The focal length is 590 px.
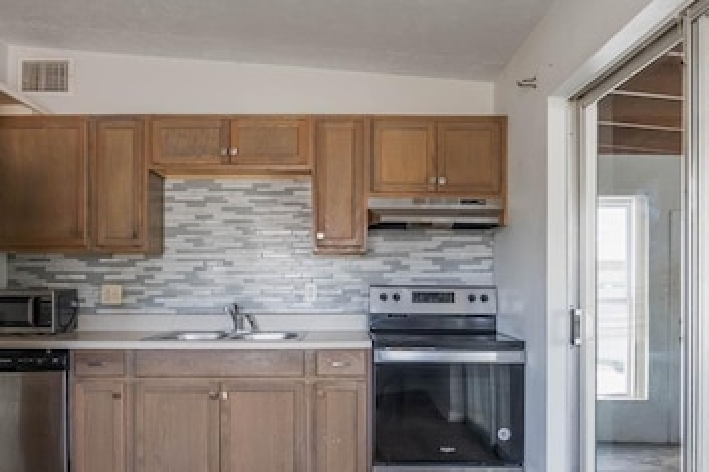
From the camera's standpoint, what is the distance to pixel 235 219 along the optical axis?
3.56 m

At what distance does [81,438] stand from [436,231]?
2278 mm

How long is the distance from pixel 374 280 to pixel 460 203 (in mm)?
696

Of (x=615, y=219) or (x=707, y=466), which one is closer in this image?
(x=707, y=466)

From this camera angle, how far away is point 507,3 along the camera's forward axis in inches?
102

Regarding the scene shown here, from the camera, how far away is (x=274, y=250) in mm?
3568

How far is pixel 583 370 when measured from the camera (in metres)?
2.55

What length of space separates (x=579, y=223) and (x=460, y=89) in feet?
4.35

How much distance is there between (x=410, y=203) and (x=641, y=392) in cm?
155

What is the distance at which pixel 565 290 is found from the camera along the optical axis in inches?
104

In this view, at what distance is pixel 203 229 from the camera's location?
11.7 feet

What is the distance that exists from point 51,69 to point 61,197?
80cm

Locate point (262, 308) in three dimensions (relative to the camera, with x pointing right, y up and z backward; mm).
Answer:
(-562, -444, -3531)

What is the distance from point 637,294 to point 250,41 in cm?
224

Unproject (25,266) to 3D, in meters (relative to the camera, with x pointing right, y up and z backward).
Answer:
(-2.00, -0.19, -3.51)

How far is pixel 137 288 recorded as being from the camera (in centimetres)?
351

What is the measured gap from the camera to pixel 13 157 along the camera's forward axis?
324 cm

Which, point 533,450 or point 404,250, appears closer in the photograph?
point 533,450

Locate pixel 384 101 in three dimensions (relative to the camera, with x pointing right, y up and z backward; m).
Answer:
(0.17, 0.78, -3.57)

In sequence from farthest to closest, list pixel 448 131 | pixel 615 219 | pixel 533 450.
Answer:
pixel 448 131 > pixel 533 450 > pixel 615 219

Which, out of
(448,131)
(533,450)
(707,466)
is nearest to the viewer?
(707,466)

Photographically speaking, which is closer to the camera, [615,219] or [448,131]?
[615,219]

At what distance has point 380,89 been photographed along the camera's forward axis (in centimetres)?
357
